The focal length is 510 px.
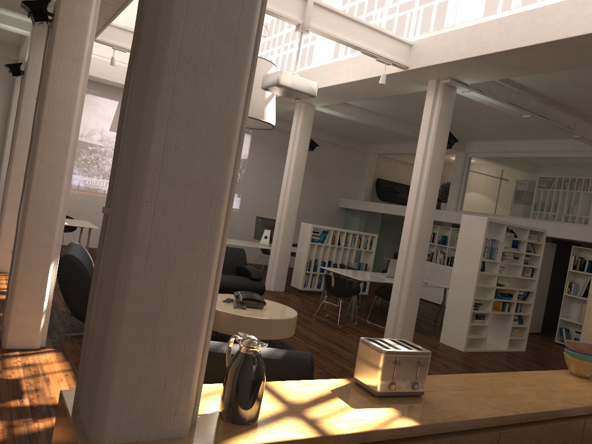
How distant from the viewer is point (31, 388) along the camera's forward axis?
5.14 m

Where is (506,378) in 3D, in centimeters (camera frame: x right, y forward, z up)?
(167, 405, -124)

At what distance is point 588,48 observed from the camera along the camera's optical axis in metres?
6.86

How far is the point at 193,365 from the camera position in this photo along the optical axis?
2.17 meters

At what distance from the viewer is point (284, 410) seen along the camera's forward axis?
8.73 feet

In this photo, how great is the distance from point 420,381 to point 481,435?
46cm

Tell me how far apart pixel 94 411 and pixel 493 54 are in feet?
24.4

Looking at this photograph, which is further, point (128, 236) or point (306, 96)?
point (306, 96)

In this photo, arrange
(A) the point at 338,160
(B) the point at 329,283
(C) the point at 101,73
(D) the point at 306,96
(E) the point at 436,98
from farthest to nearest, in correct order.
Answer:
(A) the point at 338,160
(C) the point at 101,73
(B) the point at 329,283
(E) the point at 436,98
(D) the point at 306,96

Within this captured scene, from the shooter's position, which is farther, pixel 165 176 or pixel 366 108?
pixel 366 108

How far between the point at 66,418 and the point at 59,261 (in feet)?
16.2

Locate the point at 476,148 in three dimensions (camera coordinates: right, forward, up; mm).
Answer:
(5769, 16370, 2354)

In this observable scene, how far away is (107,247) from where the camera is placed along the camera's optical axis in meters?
2.19

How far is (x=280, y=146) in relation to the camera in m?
18.9

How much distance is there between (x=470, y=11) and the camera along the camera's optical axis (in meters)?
9.45

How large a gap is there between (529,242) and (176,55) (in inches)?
435

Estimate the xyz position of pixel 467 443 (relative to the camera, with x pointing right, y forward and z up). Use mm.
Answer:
(1012, 3015, -1301)

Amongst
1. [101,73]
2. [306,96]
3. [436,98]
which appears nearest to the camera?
[306,96]

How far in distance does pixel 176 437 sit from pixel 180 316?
0.52 meters

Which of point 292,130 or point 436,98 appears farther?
point 292,130

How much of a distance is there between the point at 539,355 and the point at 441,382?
872cm

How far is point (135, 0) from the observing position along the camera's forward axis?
15.8 meters

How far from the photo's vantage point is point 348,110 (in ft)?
46.4
